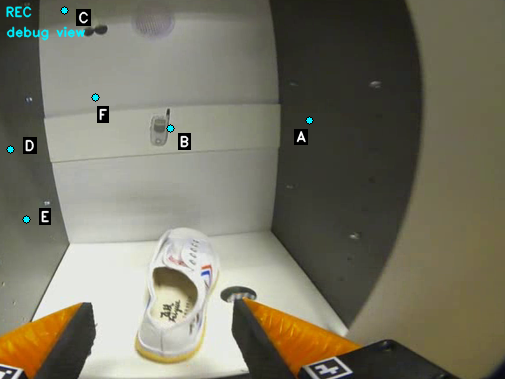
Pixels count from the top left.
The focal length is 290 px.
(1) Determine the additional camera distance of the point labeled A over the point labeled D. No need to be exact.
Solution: Roughly 13cm.
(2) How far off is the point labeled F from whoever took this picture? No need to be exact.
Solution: Roughly 33cm.
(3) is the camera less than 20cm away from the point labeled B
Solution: No.
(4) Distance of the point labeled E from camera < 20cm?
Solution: No.
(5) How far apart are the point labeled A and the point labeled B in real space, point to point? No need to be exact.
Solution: Roughly 19cm.
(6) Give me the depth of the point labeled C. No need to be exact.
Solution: Roughly 27cm.
